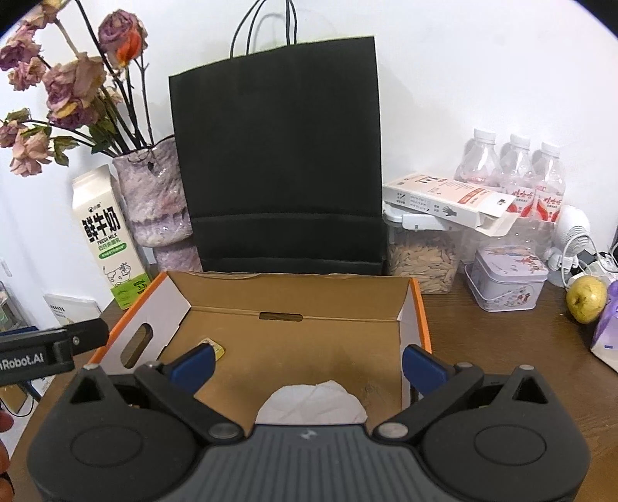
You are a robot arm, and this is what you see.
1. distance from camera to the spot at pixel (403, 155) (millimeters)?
375mm
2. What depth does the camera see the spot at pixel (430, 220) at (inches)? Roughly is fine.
12in
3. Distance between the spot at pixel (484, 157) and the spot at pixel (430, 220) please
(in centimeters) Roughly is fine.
15cm
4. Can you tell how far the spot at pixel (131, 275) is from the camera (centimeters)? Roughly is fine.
40cm
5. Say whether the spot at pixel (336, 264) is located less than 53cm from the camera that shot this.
Yes
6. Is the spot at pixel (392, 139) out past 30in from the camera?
No
